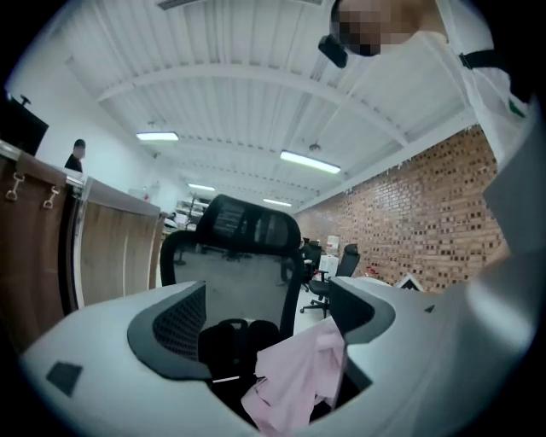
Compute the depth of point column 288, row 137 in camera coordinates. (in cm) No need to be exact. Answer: 228cm
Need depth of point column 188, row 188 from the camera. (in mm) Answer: 5347mm
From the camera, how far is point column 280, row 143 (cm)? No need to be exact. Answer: 250cm
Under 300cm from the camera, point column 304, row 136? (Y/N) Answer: Y
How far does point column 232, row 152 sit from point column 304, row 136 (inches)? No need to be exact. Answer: 66in
